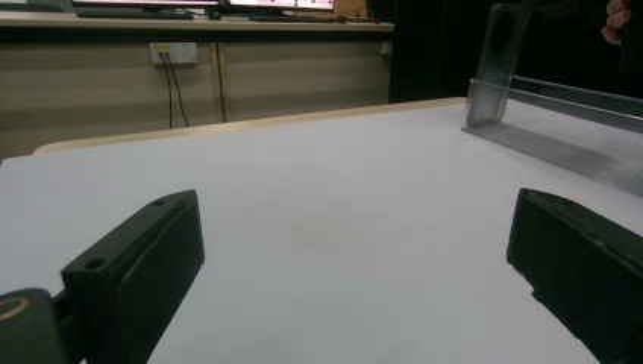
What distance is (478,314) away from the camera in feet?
0.617

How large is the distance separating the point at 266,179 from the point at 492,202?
0.211m

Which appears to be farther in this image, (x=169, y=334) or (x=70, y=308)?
(x=169, y=334)

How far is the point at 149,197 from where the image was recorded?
0.279m

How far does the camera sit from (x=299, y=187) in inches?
12.08

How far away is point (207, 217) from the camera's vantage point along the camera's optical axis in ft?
0.848

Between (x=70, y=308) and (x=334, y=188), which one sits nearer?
(x=70, y=308)

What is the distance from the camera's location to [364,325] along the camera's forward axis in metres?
0.178

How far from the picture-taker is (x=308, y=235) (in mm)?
245

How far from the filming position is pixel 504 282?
211 mm

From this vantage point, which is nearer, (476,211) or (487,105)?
(476,211)

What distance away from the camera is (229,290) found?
195mm

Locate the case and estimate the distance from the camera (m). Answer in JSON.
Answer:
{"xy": [498, 69], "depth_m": 0.448}

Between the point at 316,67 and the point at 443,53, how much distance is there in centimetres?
59.8

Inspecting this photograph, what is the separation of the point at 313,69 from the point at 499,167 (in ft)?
4.569

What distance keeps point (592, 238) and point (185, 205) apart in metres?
0.090

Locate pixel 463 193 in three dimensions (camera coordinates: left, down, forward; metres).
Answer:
(-0.136, 0.011, 0.312)

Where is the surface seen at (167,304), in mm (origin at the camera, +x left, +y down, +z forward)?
(33, 27, 72)
